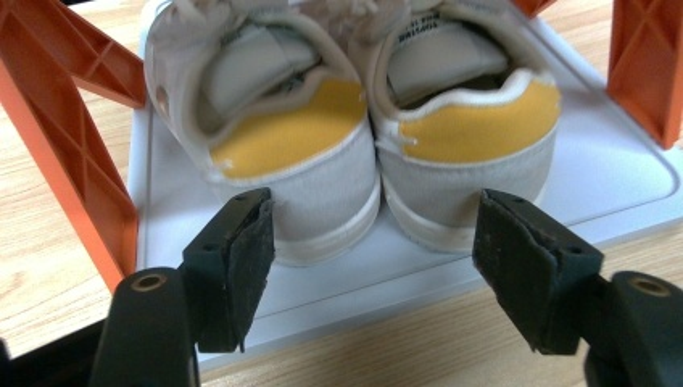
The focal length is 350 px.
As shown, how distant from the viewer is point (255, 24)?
0.340 ft

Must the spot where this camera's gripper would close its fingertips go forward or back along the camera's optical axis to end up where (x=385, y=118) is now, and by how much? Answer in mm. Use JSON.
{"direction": "back", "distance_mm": 23}

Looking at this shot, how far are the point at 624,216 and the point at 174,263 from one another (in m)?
0.18

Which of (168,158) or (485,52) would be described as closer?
(485,52)

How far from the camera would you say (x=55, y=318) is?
14.2cm

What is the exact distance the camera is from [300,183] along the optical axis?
0.285 feet

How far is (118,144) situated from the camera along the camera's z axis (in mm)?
192

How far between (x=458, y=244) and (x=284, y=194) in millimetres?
57

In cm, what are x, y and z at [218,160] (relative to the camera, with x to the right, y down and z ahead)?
(-2.9, -0.8, 8.3)

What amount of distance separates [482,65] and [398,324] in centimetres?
9.6

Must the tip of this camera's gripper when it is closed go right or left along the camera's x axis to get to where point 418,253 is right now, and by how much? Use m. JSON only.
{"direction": "right", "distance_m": 0.020}

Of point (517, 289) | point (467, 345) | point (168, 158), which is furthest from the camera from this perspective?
point (168, 158)

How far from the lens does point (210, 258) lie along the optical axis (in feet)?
0.21

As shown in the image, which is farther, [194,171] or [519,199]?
[194,171]

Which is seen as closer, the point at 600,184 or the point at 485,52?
the point at 485,52

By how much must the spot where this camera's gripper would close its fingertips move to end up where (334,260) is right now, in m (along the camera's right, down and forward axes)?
(-0.013, 0.020, 0.027)

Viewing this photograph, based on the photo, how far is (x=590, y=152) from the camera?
0.16 meters

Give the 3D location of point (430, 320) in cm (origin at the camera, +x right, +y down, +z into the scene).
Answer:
(3.5, 4.9, 13.3)

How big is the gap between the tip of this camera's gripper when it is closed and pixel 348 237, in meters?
0.01

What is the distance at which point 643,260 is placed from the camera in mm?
139

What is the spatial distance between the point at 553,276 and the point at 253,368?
0.11 m

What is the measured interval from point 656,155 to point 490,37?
10.2 centimetres

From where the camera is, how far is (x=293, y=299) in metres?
0.13

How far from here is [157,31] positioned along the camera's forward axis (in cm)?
12.0

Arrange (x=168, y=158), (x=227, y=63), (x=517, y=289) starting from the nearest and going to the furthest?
(x=517, y=289), (x=227, y=63), (x=168, y=158)

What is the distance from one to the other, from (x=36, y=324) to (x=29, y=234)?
0.05 m

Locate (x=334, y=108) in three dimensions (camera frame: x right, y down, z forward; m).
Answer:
(-0.001, -0.020, 0.083)
